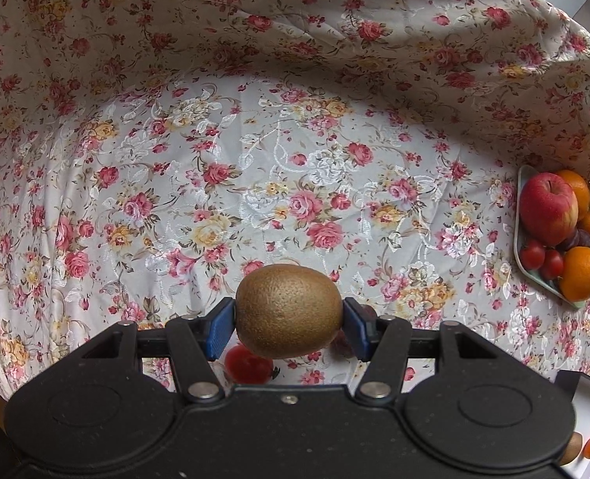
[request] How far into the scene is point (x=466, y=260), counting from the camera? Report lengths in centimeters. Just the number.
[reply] 24.5
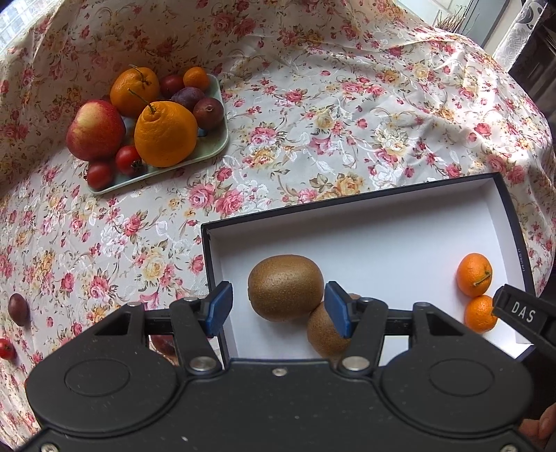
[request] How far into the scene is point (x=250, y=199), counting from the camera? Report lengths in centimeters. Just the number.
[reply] 24.5
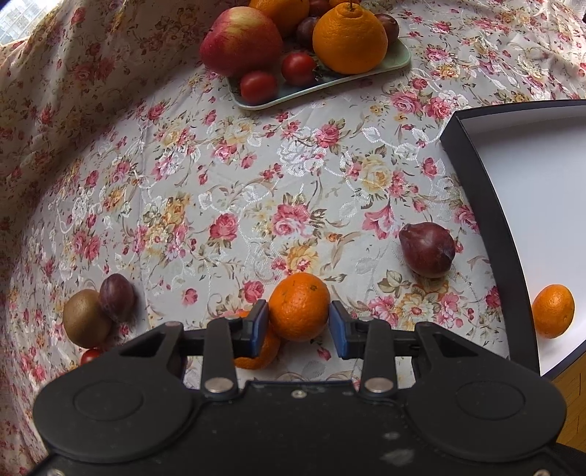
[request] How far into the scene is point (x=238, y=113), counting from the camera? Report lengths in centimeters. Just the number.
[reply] 23.2
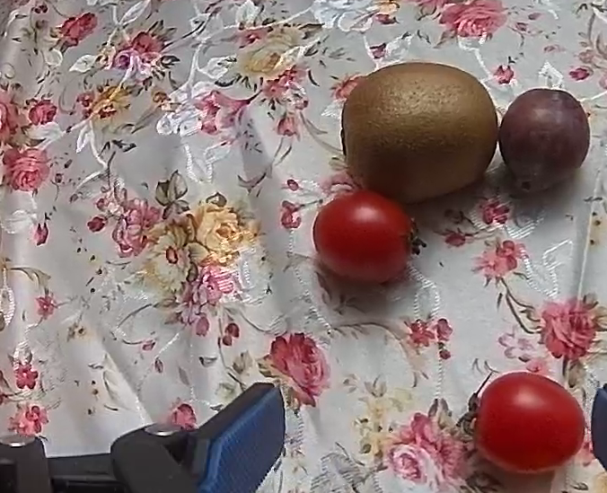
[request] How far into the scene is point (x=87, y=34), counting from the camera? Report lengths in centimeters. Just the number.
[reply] 33.7
